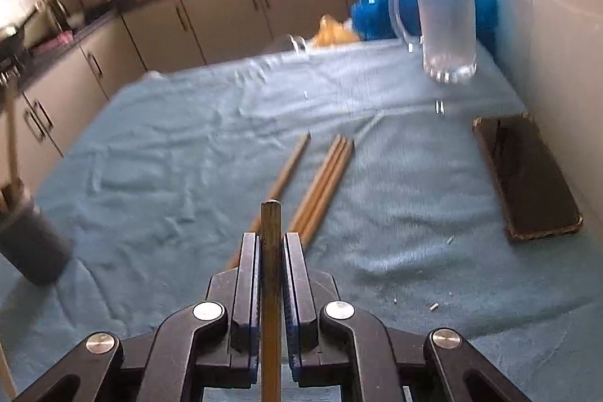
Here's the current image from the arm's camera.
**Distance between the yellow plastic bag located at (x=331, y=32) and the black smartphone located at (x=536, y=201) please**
28.6 inches

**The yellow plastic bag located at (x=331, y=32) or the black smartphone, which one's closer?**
The black smartphone

